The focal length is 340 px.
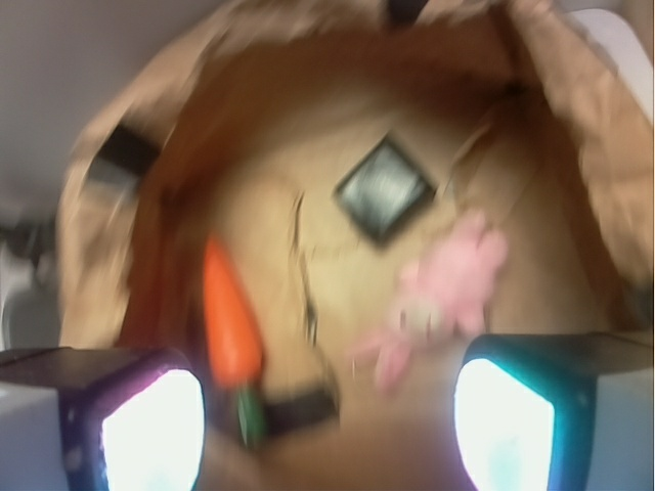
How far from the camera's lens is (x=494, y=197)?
7.43 inches

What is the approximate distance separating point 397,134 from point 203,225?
0.470ft

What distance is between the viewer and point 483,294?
18.5cm

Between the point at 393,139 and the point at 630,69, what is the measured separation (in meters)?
0.15

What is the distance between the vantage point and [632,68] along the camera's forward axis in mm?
174

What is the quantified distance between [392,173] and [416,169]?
0.046ft

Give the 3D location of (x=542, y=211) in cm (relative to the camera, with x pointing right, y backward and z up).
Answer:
(12.8, -18.0, 2.2)

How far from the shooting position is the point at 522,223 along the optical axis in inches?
7.22

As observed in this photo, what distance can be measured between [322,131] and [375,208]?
0.06 m

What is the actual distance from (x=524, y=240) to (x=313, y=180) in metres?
0.13

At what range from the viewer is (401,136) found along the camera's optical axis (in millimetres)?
208

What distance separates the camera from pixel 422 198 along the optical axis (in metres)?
0.20

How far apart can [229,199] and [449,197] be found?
0.471 feet

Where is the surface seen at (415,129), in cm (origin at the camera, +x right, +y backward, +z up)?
(6.4, -20.6, 7.5)

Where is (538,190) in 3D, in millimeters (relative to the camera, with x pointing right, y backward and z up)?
(127, -182, 33)

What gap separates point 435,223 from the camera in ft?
0.65

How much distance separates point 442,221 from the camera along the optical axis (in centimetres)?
19.6

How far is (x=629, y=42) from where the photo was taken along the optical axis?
175 mm
